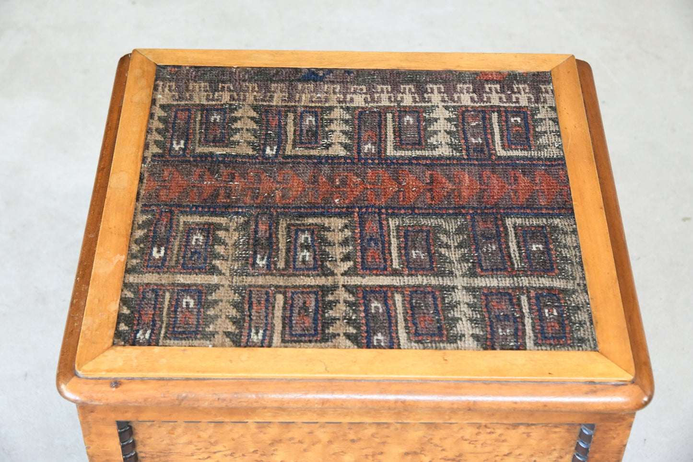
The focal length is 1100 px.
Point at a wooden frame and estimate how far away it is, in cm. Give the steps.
Pixel: (323, 365)
Opposite edges: (78, 278), (631, 291)
Apparent span = √((631 − 78)² + (291 − 278)²) = 553 px
True span ≈ 49.0 cm
Distance = focal length × true span ÷ apparent span = 1100 × 49.0 ÷ 553 = 97.5 cm
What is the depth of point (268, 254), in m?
1.040
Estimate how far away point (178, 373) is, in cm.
96.6
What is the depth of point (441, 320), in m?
1.000
